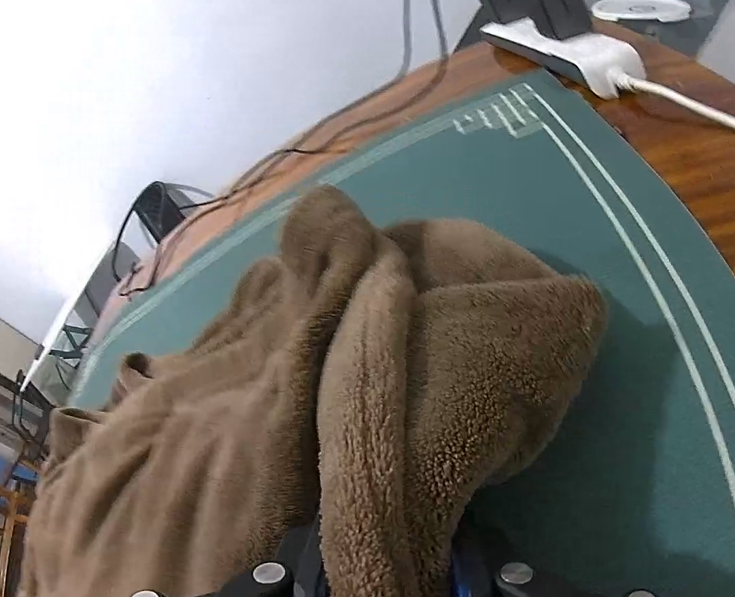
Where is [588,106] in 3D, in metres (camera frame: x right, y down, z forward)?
(0.159, -0.154, 0.262)

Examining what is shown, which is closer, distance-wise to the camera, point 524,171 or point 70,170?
point 524,171

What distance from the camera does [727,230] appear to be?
0.146 m

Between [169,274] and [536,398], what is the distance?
0.561 m

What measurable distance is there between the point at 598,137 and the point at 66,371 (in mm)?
3485

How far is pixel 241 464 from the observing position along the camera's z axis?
149 millimetres

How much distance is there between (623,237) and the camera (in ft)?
0.579

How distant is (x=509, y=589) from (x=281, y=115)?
197.8cm

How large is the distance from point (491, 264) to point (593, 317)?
0.041 m

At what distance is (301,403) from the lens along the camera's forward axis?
13.8 cm

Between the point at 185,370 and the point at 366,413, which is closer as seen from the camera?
the point at 366,413

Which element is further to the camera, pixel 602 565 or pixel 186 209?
pixel 186 209

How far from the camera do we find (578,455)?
128mm

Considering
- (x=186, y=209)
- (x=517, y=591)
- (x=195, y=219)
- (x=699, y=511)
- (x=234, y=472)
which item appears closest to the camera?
(x=517, y=591)

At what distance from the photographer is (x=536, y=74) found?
334mm

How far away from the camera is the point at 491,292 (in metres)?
0.121

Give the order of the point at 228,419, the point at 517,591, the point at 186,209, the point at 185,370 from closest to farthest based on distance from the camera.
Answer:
the point at 517,591
the point at 228,419
the point at 185,370
the point at 186,209

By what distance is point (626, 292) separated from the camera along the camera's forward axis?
0.518 ft

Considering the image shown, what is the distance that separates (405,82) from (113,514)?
548mm

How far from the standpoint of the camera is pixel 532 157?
25.4 cm

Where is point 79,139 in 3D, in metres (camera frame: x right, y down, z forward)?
(-1.473, -0.912, 1.700)

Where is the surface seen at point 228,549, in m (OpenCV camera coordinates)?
(-0.053, 0.089, 0.128)

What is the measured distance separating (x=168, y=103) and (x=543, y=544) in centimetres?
211.4
